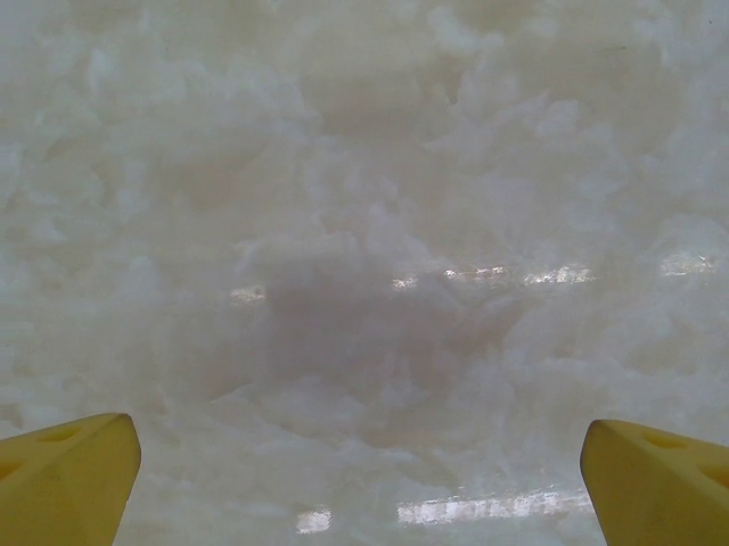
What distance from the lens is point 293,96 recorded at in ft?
0.65

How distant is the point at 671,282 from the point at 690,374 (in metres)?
0.04

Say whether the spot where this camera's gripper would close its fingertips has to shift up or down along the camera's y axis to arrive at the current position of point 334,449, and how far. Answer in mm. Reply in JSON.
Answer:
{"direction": "down", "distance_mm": 48}

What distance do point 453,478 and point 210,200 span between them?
0.17 meters

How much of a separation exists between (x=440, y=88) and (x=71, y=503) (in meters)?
0.19

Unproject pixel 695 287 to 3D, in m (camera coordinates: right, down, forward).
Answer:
(0.155, 0.005, 0.203)

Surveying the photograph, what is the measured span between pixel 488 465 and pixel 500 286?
0.09m

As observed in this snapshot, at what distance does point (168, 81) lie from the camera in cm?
19.7

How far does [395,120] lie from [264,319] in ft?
0.35

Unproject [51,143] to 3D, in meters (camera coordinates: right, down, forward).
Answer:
(-0.138, -0.060, 0.200)

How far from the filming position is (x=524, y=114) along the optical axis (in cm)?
19.7

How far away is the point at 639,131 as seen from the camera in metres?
0.20

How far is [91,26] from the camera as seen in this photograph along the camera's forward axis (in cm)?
19.5

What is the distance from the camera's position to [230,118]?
0.649 feet

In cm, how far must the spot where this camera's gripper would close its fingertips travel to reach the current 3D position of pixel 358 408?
12.0

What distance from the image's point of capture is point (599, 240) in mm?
202

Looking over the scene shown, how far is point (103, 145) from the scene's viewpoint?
0.20 metres

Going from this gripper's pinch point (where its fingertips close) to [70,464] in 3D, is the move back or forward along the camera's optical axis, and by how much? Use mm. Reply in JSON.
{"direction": "back", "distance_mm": 20}

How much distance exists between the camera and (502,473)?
0.21 m

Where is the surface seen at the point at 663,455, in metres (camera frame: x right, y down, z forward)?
(0.051, 0.030, 0.074)

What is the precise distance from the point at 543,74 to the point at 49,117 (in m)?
0.22

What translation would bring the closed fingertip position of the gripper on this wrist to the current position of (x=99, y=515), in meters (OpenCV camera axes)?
(-0.049, 0.010, -0.011)
